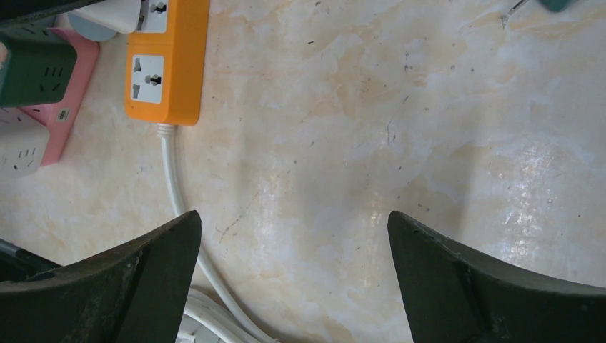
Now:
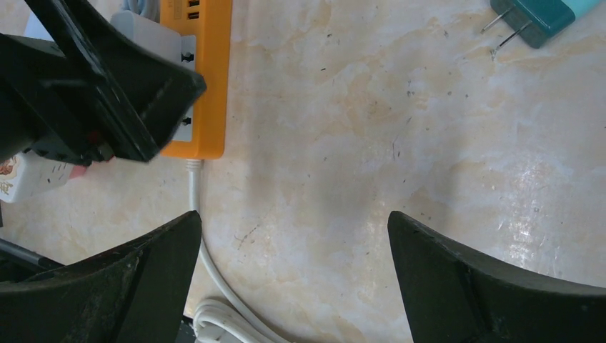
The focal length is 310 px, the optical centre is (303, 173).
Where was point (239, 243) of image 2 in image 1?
[221, 235]
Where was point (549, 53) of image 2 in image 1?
[570, 17]
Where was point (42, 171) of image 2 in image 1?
[6, 156]
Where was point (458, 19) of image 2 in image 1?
out of view
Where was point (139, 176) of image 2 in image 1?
[115, 162]
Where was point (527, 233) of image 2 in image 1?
[538, 227]
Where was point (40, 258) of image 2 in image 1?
[17, 249]
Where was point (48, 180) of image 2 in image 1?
[15, 167]
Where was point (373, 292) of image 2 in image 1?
[364, 291]
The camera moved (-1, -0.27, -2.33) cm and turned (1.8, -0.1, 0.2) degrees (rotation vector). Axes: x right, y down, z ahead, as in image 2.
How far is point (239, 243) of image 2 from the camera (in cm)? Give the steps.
Match in image 1: (221, 235)
Lens distortion: small
Corrected for the turn = (221, 235) rotated by (-1.8, 0.1, -0.2) degrees = (221, 245)
Shift in x = 221 − 239 = -18 px
Pixels from centre = 221 − 303 = -82 px
Depth = (focal length × move right − pixels from centre × move ahead) ÷ shift = (310 × (-1) − (-82) × (-2.33)) ÷ (-18) = (-310 − 191.06) ÷ (-18) = -501.06 ÷ (-18) = 27.8 cm
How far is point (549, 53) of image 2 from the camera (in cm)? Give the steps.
Match in image 1: (570, 17)
Lens distortion: small
Corrected for the turn = (570, 17) rotated by (-1.8, 0.1, -0.2) degrees = (566, 28)
Shift in y = 28 − 53 = -25 px
Pixels from centre = 28 − 173 = -145 px
Depth = (focal length × move down − pixels from centre × move ahead) ÷ shift = (310 × (-0.27) − (-145) × (-2.33)) ÷ (-25) = (-83.7 − 337.85) ÷ (-25) = -421.55 ÷ (-25) = 16.9 cm
